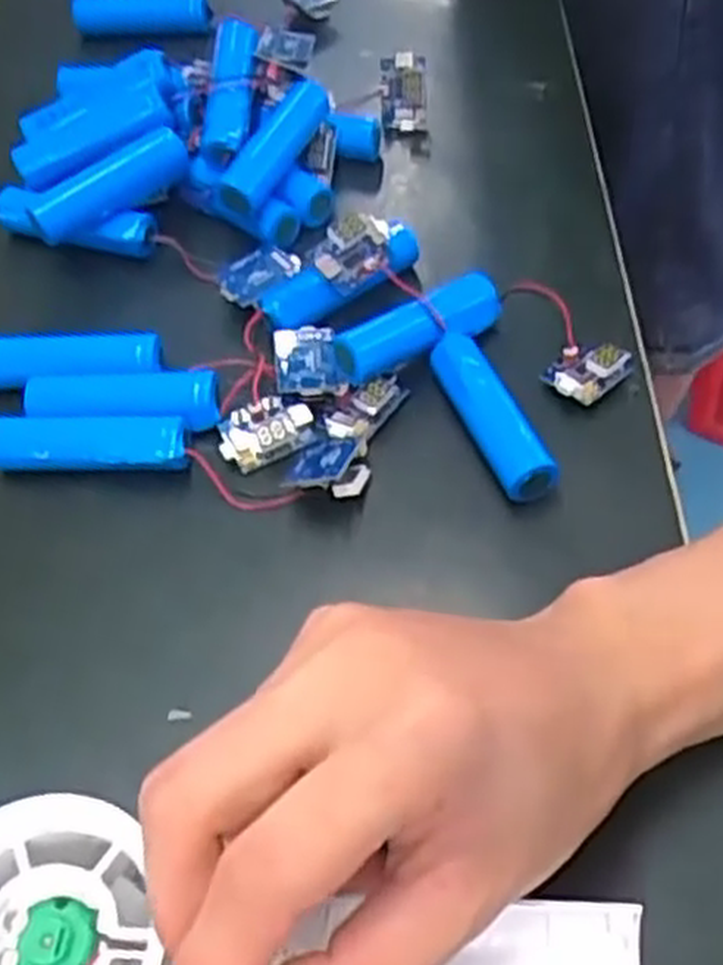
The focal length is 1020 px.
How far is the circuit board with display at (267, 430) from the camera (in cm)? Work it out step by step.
Endpoints: (219, 452), (312, 411)
True span: about 3.6 cm
Span in pixels = sqrt((312 - 219)^2 + (452 - 411)^2) = 102 px
Distance = focal length * true span / span in pixels = 1020 * 3.6 / 102 = 36.0 cm
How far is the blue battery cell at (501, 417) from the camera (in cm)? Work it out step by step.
Endpoints: (444, 334), (542, 498)
True span: about 6.5 cm
Span in pixels = sqrt((542 - 444)^2 + (498 - 334)^2) = 191 px
Distance = focal length * true span / span in pixels = 1020 * 6.5 / 191 = 34.7 cm
